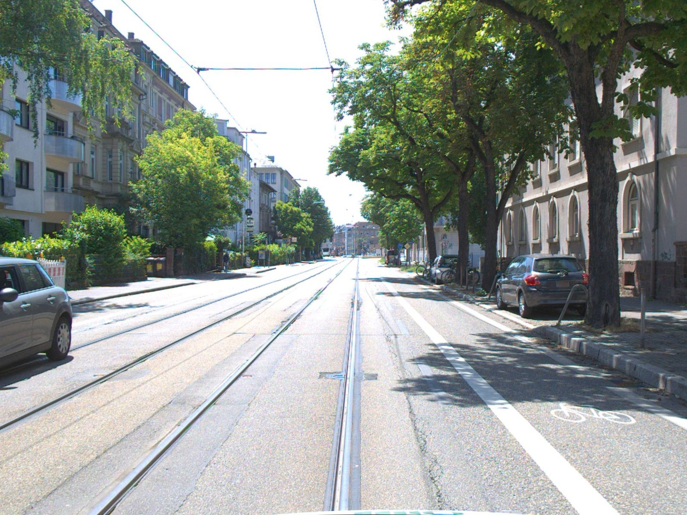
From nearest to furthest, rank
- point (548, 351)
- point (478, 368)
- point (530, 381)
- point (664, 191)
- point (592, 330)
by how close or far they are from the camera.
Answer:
point (530, 381)
point (478, 368)
point (548, 351)
point (592, 330)
point (664, 191)

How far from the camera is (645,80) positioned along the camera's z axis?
13.7 metres

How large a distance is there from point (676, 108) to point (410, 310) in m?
9.33

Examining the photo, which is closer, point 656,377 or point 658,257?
point 656,377

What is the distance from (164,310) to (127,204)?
2798cm

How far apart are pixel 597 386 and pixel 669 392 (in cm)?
81

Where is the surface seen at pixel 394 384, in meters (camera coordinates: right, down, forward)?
(0.61, 1.44, 8.24)

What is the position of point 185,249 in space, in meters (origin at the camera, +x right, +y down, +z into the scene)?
(-10.44, -0.54, 46.48)

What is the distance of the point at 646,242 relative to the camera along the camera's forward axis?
2120 centimetres

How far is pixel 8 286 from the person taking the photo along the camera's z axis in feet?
31.2

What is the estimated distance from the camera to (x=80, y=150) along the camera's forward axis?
3986 centimetres

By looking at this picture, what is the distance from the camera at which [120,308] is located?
19383 millimetres

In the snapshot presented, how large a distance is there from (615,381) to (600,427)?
271 cm

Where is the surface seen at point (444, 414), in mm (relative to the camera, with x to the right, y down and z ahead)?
(963, 1426, 6562)

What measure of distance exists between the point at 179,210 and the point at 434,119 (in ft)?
78.6

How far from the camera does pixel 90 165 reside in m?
45.2

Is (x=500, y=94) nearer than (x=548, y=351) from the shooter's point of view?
No

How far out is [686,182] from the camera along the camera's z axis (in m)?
19.0

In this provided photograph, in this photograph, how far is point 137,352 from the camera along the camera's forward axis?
11.0 meters

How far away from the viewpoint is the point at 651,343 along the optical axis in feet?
35.2

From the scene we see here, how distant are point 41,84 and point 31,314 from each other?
15.0 m

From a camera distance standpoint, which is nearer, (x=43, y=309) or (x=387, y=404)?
(x=387, y=404)

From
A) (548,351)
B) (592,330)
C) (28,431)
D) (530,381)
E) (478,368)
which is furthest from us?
(592,330)
